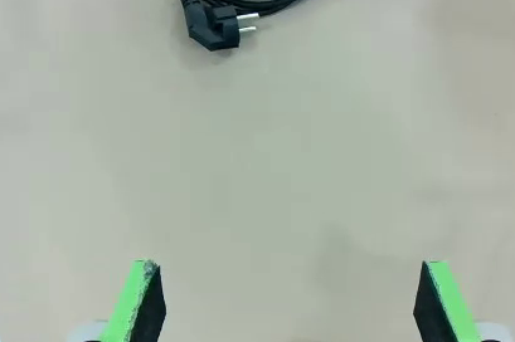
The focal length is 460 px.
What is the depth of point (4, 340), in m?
0.334
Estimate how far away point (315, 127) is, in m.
0.374
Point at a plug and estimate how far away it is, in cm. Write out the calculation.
Position in the image: (213, 27)
Edges: (205, 47), (219, 7)
Size in the image = √((219 - 205)² + (47 - 7)²) = 42 px
Actual size ≈ 3.4 cm
Depth = focal length × actual size / size in the image = 460 × 3.4 / 42 = 37.2 cm
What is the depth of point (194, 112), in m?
0.363
